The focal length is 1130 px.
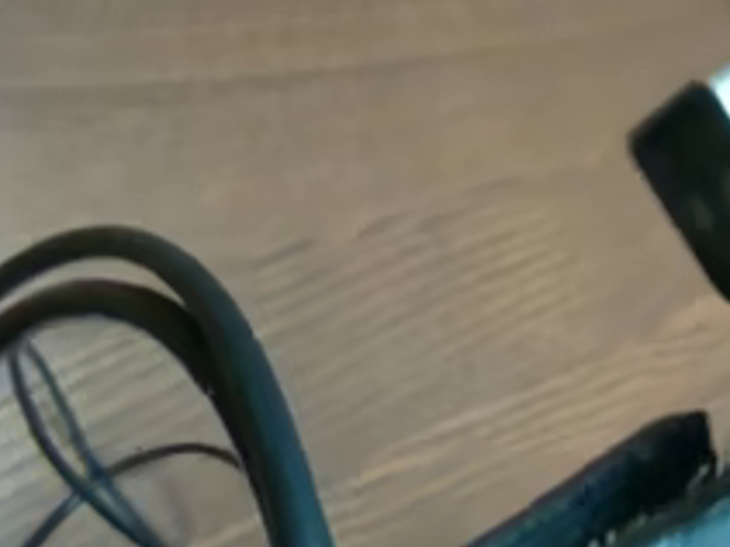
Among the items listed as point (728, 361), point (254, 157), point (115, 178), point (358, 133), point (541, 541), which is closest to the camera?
point (541, 541)

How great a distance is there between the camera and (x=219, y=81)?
594 mm

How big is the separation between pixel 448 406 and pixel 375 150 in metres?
0.150

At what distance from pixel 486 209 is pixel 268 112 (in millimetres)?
154

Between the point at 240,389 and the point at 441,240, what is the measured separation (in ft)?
1.813

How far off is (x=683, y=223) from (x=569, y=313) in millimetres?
488

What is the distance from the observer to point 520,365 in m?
0.662

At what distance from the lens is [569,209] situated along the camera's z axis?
2.411 feet

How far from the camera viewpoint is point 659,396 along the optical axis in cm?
73.0

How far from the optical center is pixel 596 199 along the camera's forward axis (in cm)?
75.6

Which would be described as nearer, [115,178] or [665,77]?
[115,178]

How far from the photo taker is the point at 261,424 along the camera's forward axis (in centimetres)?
10.0

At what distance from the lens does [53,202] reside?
0.511 meters

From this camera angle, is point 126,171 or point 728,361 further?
point 728,361

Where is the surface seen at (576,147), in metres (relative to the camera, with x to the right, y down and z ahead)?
(0.140, -0.082, 0.760)

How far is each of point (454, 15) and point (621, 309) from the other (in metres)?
0.214

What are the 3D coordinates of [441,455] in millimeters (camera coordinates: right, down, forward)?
(41, 99, 601)

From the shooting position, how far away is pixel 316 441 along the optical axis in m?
0.555

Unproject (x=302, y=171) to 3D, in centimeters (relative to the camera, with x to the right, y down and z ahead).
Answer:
(-3.3, -5.2, 60.8)

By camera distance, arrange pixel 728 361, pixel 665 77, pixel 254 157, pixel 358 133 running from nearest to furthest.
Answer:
pixel 254 157 < pixel 358 133 < pixel 728 361 < pixel 665 77

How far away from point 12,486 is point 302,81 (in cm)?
28.1

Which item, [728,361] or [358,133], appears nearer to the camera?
[358,133]

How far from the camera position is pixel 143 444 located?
498mm
